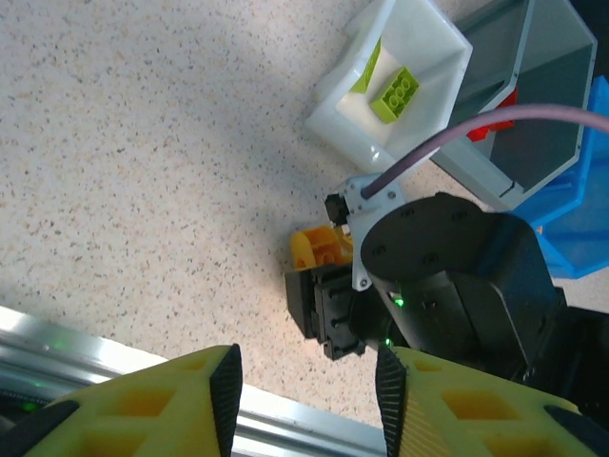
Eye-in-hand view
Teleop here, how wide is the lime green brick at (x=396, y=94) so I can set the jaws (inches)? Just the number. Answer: 1.4
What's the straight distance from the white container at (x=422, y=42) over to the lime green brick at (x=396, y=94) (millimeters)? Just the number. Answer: 65
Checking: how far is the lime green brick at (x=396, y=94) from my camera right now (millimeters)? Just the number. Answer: 420
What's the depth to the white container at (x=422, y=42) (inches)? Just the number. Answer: 16.4
